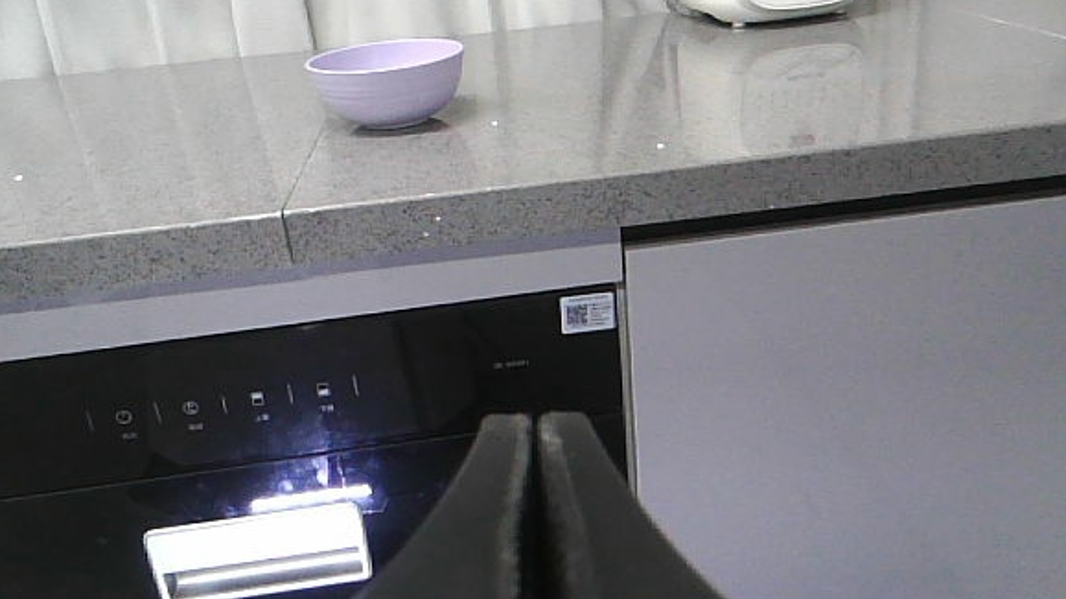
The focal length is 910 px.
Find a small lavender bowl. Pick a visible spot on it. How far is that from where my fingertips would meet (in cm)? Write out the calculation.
Where the fingertips would meet: pixel (538, 482), depth ≈ 12.0 cm
Small lavender bowl: pixel (387, 83), depth ≈ 72.6 cm
Forward = object depth - fingertip depth = 72.6 - 12.0 = 60.6 cm
Right of the fingertips ≈ -11.9 cm
Down from the fingertips ≈ -16.5 cm
Total distance = √(forward² + right² + down²) = √(60.6² + (-11.9)² + (-16.5)²) = 63.9 cm
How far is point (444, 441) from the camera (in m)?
0.71
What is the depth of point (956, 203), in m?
0.67
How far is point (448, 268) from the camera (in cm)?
64.6
